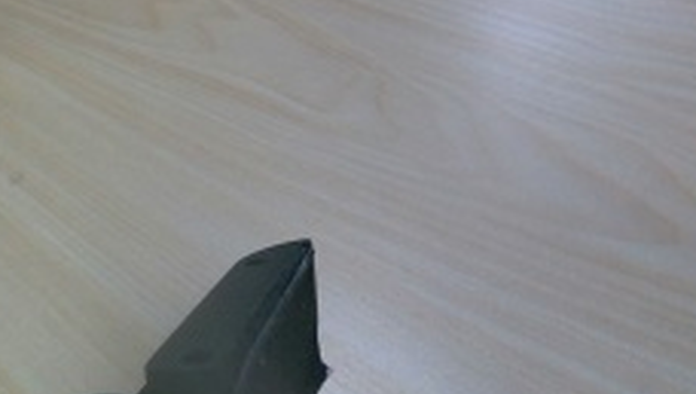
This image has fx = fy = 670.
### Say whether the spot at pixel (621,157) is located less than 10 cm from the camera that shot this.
nope

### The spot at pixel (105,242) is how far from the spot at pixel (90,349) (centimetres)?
4.1 cm

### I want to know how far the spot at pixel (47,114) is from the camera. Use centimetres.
28.4 cm

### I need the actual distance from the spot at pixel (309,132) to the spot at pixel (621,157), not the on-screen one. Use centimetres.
10.4 cm

